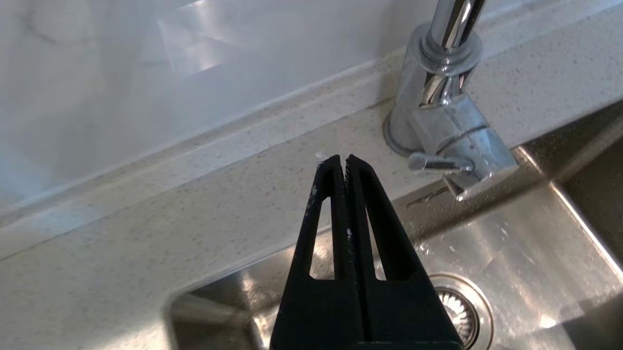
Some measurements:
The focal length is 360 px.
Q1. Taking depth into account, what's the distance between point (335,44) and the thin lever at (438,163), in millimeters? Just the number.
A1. 120

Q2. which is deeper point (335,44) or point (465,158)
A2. point (335,44)

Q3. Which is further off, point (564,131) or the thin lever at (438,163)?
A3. point (564,131)

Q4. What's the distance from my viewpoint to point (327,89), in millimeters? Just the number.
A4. 300

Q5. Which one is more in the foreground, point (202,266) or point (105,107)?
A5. point (105,107)

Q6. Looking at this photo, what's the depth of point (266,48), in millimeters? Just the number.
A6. 252

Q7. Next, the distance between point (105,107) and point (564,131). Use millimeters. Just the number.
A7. 396

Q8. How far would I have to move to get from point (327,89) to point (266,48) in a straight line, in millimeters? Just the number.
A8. 68

